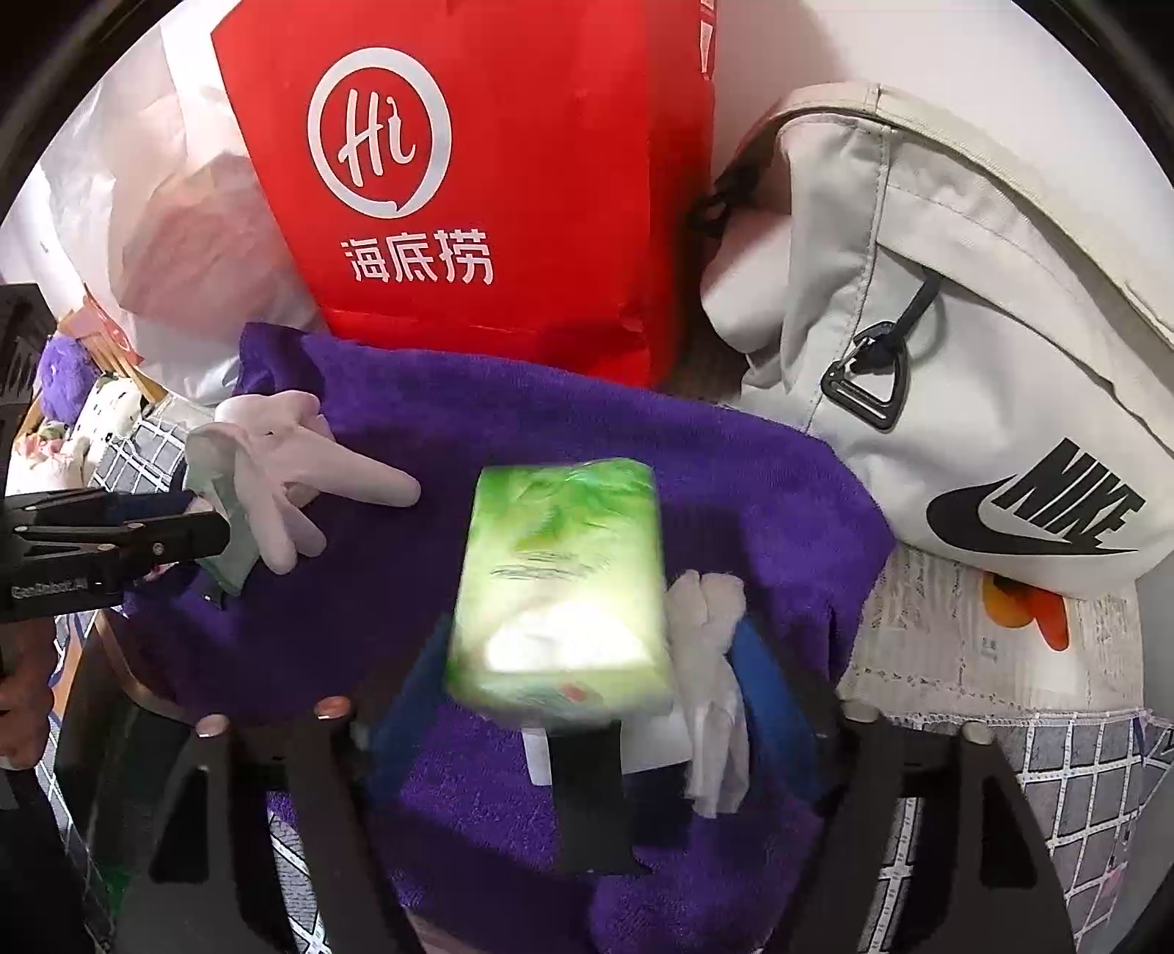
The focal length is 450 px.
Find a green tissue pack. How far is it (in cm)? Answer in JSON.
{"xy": [560, 604], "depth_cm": 10.3}
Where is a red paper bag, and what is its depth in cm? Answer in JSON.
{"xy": [478, 177], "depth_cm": 13.4}
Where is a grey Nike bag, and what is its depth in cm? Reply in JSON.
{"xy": [923, 310], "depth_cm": 11.6}
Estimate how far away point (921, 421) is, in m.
0.134
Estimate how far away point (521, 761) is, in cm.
14.1
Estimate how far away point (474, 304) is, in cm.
18.9
